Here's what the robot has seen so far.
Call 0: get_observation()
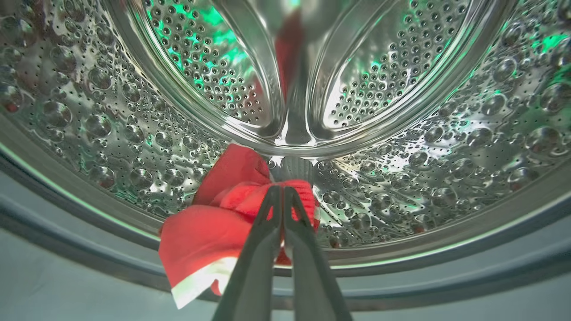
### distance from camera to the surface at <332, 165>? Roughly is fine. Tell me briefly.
It's about 34 cm away.

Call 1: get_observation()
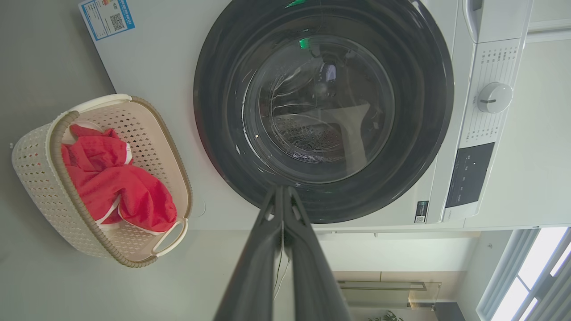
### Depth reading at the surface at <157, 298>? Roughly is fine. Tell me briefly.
59 cm from the camera.

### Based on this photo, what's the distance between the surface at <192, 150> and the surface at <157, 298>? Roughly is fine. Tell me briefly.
That's roughly 44 cm.

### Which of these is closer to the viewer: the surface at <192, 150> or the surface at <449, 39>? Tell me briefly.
Going with the surface at <449, 39>.

